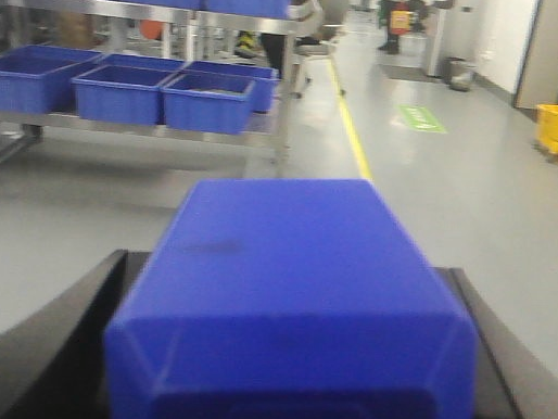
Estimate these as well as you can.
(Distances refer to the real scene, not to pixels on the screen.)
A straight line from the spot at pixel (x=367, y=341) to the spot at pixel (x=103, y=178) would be 2.69 m long.
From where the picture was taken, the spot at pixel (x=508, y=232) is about 2.47 m away.
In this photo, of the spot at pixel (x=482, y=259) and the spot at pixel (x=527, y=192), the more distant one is the spot at pixel (x=527, y=192).
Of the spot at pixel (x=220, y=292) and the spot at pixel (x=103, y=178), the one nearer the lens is the spot at pixel (x=220, y=292).
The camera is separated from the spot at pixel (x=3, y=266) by 1.89 m.
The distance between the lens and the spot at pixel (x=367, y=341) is 0.07 m.
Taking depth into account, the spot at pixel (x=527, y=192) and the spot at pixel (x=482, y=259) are 0.90 m apart.
